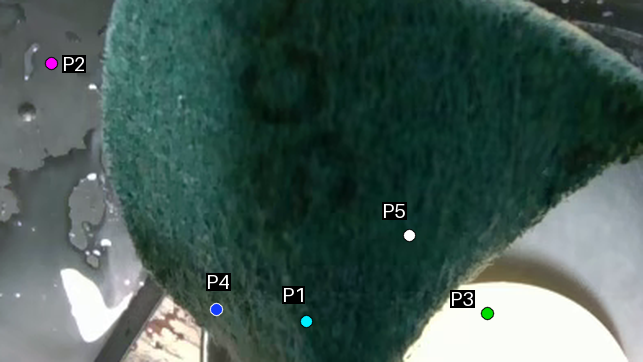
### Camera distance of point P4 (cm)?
~7.1 cm

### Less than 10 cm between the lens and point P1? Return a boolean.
true

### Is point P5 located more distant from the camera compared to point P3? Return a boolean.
false

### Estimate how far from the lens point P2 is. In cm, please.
~23.4 cm

